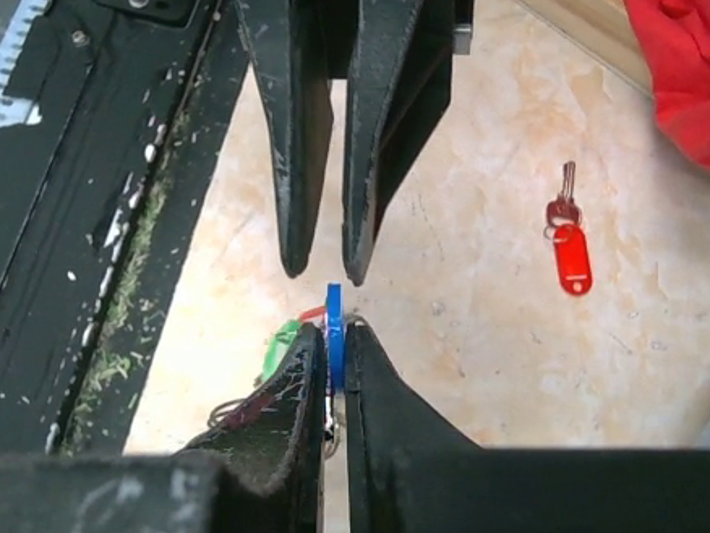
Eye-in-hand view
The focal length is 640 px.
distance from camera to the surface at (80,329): 390 mm
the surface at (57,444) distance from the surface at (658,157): 438 mm
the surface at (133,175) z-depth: 419 mm
